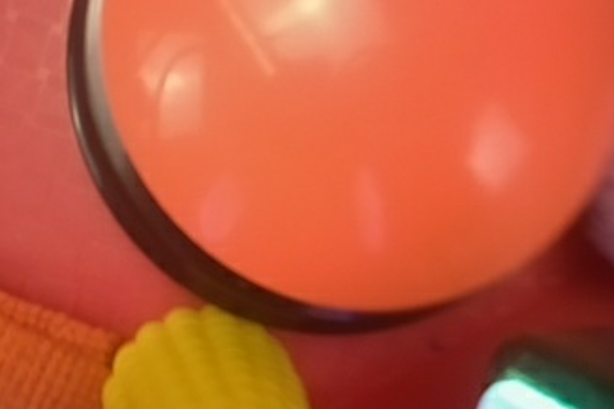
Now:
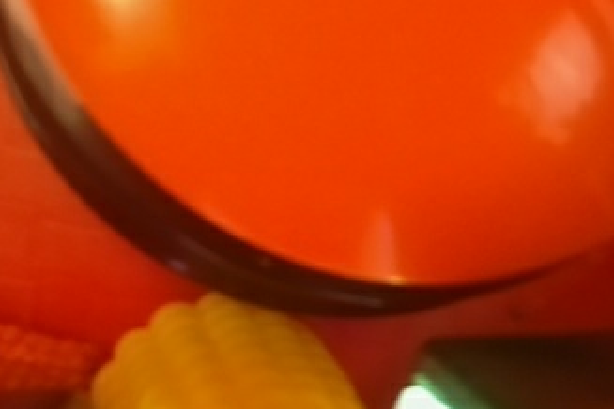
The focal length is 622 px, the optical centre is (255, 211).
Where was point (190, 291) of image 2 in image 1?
[195, 302]
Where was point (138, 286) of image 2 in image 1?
[155, 294]
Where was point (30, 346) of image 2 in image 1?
[72, 329]
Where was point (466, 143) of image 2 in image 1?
[370, 222]
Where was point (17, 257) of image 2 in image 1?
[69, 265]
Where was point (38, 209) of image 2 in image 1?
[88, 231]
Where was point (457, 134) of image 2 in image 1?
[364, 215]
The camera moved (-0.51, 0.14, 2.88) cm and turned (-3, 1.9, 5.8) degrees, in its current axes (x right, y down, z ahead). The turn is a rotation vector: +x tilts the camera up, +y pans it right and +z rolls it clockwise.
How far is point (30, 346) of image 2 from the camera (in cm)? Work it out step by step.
Match in image 1: (72, 329)
Lens distortion: small
With the camera's turn undone = (72, 329) rotated by (3, -1.9, -5.8) degrees = (63, 315)
Disparity in x = 63 − 30 = 33 px
Pixels from centre = 63 − 255 = -192 px
Depth = (focal length × move right − pixels from centre × move ahead) / disparity = (622 × (-0.51) − (-192) × 2.88) / 33 = (-317.22 − (-552.96)) / 33 = 235.74 / 33 = 7.1 cm
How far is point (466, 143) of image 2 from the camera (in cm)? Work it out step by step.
Match in image 1: (370, 222)
Lens distortion: small
With the camera's turn undone = (370, 222) rotated by (3, -1.9, -5.8) degrees = (348, 179)
Disparity in x = 348 − 466 = -118 px
Pixels from centre = 348 − 255 = 93 px
Depth = (focal length × move right − pixels from centre × move ahead) / disparity = (622 × (-0.51) − 93 × 2.88) / (-118) = (-317.22 − 267.84) / (-118) = -585.06 / (-118) = 5.0 cm
